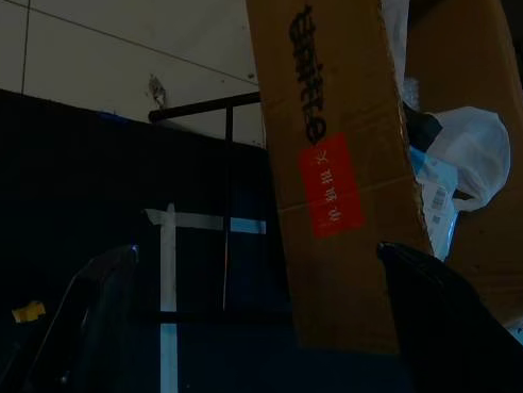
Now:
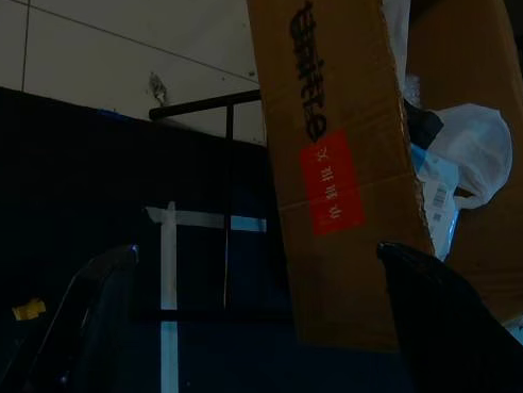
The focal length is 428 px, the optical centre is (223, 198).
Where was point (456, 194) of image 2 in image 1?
[455, 196]
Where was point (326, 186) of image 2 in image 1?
[326, 189]
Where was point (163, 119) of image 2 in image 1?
[162, 121]
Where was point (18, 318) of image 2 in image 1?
[18, 321]
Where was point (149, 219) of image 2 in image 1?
[148, 221]
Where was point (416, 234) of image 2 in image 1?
[415, 237]
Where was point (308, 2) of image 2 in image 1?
[308, 6]
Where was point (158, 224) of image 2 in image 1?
[158, 226]
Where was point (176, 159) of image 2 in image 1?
[176, 161]
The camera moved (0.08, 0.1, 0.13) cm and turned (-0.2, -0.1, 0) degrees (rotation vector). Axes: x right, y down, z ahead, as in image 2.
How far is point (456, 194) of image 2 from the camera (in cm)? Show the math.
Same point in image 1: (455, 196)
Lens distortion: small
Without the rotation = (455, 196) rotated by (0.2, 0.1, 0) degrees = (456, 195)
Disparity in y = 195 - 194 = 1 px, too small to triangulate
Depth by eye ≈ 59.8 cm
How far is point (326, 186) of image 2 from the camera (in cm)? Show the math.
Same point in image 1: (326, 189)
Lens distortion: small
Without the rotation = (326, 189) rotated by (0.2, 0.1, 0) degrees = (327, 188)
Disparity in y = 188 - 186 = 2 px, too small to triangulate
Depth by eye ≈ 45.9 cm
